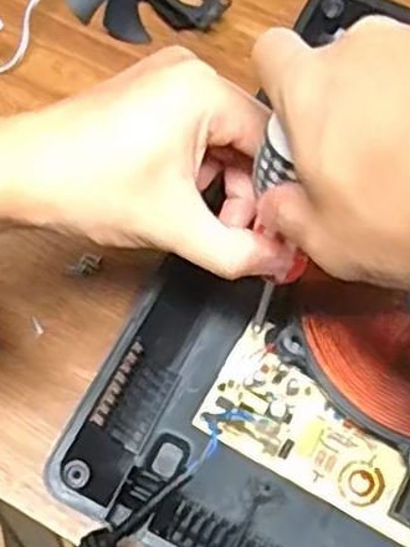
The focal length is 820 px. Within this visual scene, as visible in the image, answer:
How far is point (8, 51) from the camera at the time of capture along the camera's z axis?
54.3cm

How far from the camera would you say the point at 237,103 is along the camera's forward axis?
12.74 inches

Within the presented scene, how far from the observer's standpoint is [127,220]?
0.32m

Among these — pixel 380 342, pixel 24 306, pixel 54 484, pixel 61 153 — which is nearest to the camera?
pixel 61 153

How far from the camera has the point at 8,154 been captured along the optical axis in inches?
12.26

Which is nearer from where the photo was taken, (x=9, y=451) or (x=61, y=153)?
(x=61, y=153)

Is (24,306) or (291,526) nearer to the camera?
(291,526)

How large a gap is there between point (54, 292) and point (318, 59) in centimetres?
27.3

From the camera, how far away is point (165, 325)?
1.491ft

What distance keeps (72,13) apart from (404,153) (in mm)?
397

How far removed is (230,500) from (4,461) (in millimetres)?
127

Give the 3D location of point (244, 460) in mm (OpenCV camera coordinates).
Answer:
(20, 98, 425)

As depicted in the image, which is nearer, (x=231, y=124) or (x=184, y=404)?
(x=231, y=124)

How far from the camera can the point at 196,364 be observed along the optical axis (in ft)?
1.47

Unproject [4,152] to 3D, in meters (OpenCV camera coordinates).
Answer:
(-0.077, -0.047, 0.311)

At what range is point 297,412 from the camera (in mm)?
434

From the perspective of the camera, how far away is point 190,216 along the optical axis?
32.5 centimetres

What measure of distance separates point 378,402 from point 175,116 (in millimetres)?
187

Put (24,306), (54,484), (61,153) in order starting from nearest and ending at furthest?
(61,153) < (54,484) < (24,306)

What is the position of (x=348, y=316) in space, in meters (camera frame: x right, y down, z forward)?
(0.075, 0.023, 0.432)

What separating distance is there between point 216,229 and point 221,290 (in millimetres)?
134

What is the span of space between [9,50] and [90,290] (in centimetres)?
18.2

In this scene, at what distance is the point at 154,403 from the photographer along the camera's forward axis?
43.9cm
